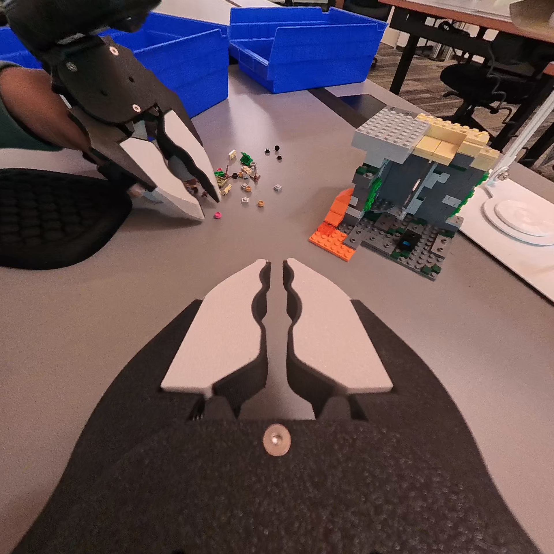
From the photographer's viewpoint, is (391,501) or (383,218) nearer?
(391,501)

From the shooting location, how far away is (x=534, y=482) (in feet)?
0.472

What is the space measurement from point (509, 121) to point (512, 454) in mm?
2015

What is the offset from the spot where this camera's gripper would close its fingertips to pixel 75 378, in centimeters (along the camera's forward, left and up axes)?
(2.0, 14.2, -8.0)

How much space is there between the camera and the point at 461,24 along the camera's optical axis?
1.465m

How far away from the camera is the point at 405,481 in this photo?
4.4cm

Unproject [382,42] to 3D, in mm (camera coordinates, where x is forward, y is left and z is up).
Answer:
(4181, -1902, 4212)

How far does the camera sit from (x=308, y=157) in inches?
14.14

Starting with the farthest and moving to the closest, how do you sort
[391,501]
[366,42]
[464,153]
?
[366,42]
[464,153]
[391,501]

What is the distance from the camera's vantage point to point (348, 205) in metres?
0.253

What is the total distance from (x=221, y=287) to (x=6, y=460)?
0.173m

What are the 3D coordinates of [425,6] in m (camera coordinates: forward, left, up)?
(1.354, -0.865, 1.574)

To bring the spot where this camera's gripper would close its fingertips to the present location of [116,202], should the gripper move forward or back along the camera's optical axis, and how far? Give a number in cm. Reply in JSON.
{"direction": "forward", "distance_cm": 10.9}

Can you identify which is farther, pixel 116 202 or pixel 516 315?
pixel 116 202

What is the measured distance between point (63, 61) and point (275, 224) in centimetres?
20.4

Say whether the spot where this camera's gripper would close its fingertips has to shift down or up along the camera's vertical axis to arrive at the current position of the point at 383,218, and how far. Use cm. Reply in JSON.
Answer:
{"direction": "up", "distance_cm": 6.0}

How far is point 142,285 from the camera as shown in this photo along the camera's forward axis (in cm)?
21.2

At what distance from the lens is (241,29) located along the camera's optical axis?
544mm

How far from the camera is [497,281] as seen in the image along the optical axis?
236mm

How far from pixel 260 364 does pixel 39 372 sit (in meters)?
0.194

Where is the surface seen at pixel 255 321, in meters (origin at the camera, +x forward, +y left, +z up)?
(0.085, 0.008, -0.016)

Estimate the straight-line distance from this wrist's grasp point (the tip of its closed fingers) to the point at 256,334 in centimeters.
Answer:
7.1

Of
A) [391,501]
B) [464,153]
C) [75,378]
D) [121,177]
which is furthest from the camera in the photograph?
[121,177]

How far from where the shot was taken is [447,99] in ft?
8.704

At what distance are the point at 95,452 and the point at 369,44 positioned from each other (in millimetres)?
764

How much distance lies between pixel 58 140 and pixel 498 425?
421 mm

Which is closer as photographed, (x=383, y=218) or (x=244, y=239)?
(x=244, y=239)
